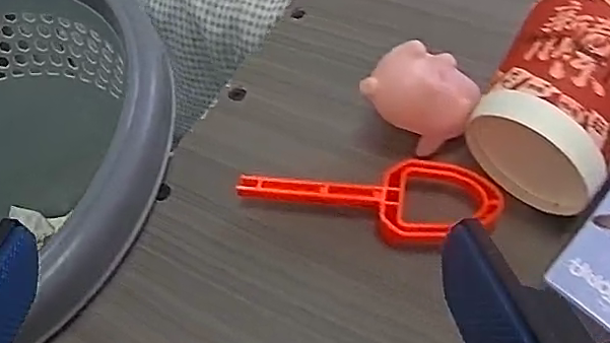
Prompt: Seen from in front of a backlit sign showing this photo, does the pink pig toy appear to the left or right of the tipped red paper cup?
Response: left

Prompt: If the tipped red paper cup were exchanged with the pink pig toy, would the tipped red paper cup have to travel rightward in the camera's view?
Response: no

